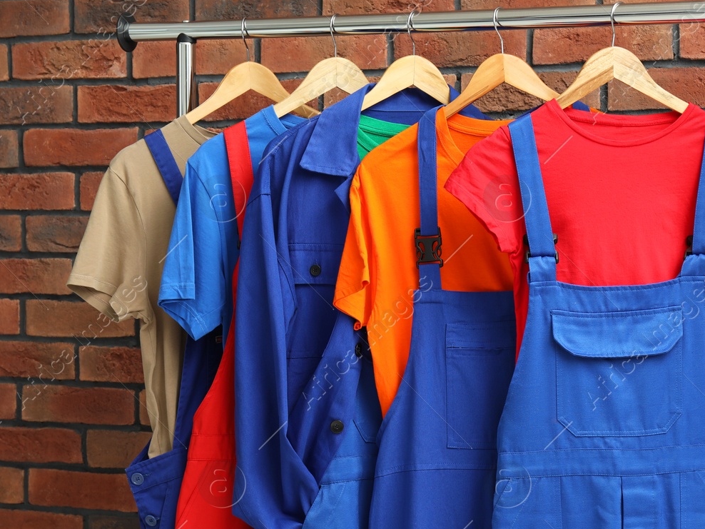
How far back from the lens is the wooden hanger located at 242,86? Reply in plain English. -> The distance from the camera to the wooden hanger located at 242,86 comes out to 2.15 meters.
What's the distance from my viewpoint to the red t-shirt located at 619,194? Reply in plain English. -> The distance from the camera to the red t-shirt located at 619,194 is 1.87 meters.
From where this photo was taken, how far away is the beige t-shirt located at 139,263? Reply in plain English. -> The beige t-shirt located at 139,263 lies at roughly 2.05 meters from the camera.
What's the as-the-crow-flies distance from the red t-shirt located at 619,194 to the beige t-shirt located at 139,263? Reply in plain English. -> The segment joining the red t-shirt located at 619,194 and the beige t-shirt located at 139,263 has a length of 0.75 meters.
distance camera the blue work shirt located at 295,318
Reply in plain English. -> The blue work shirt located at 295,318 sits 2.00 meters from the camera.
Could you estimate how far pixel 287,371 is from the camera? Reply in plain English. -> The distance from the camera to pixel 287,371 is 1.98 meters.
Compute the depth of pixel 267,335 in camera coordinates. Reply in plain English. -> Looking through the camera, pixel 267,335 is about 1.95 meters away.
